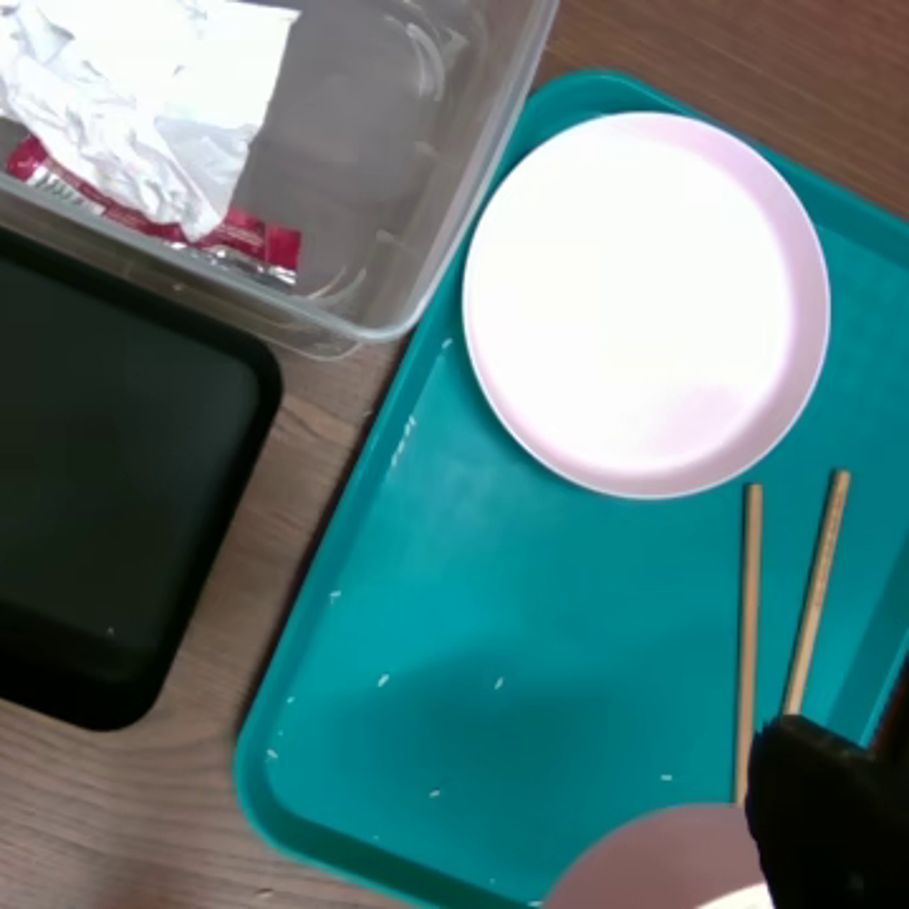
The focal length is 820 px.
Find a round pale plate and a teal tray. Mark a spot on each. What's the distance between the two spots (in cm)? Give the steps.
Round pale plate: pixel (647, 281), depth ≈ 41.3 cm
Teal tray: pixel (496, 705), depth ≈ 41.3 cm
Gap across the image ≈ 22.7 cm
Depth gap = 41.3 - 41.3 = 0.0 cm
Total distance = √(gap across the image² + depth gap²) = √(22.7² + 0.0²) = 22.7 cm
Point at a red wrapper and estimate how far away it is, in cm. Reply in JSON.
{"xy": [248, 243], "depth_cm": 35.1}
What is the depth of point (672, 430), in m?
0.416
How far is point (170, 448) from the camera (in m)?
0.390
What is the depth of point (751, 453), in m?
0.409
